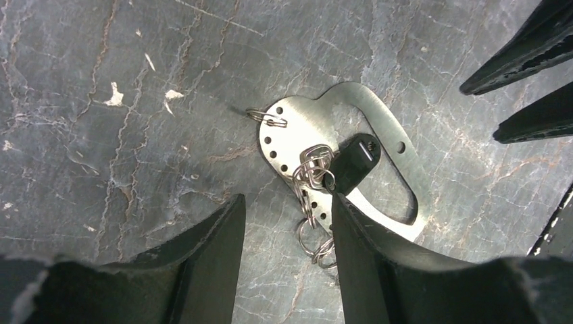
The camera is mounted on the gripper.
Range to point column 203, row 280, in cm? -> approx. 7.7 centimeters
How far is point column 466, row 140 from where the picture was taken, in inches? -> approx. 8.6 inches
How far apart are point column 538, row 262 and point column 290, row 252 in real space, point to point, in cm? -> approx. 15.6 centimeters
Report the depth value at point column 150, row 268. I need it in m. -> approx. 0.062 meters
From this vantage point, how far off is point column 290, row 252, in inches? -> approx. 7.1 inches
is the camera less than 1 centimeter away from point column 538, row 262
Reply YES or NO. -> NO
